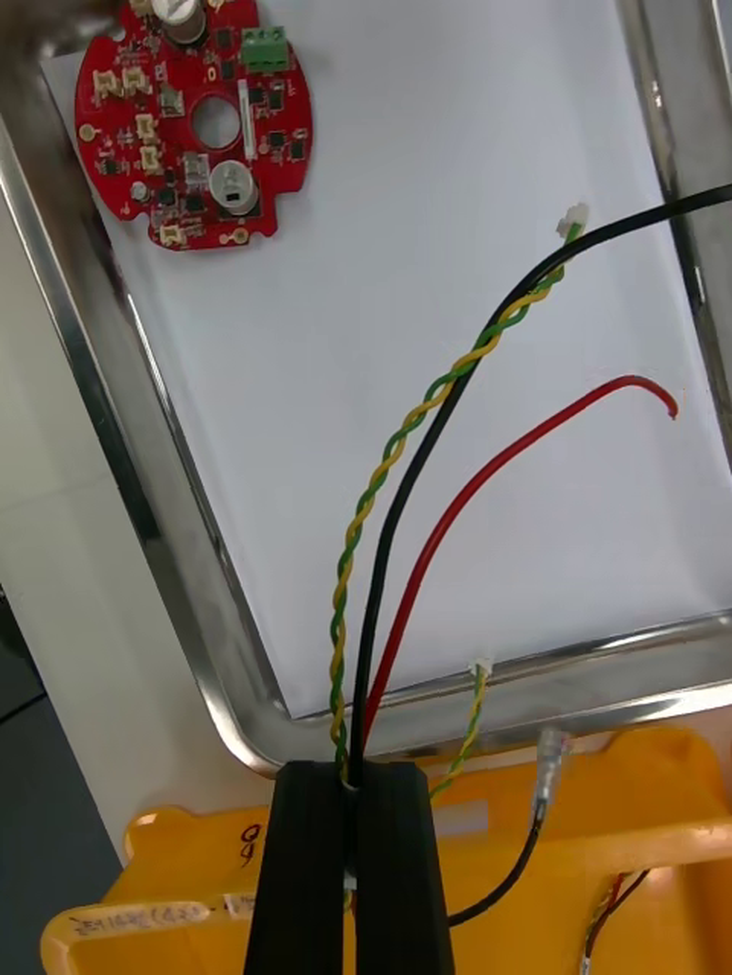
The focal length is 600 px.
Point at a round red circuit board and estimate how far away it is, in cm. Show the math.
Pixel: (192, 131)
Edges: (75, 125), (313, 125)
Apparent size = 313 − 75 = 238 px
Physical size ≈ 9.1 cm
Depth = focal length × physical size / apparent size = 600 × 9.1 / 238 = 22.9 cm
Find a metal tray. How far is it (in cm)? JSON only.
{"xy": [136, 501], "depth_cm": 24.2}
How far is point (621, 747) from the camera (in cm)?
26.9
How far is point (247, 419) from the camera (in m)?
0.258
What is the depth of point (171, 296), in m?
0.250
